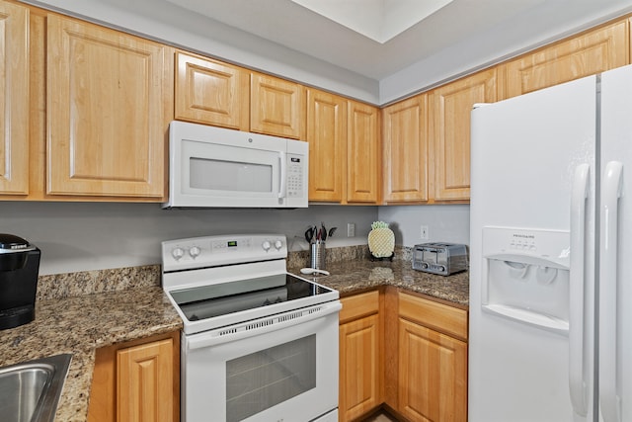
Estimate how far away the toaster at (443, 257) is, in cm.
199.4
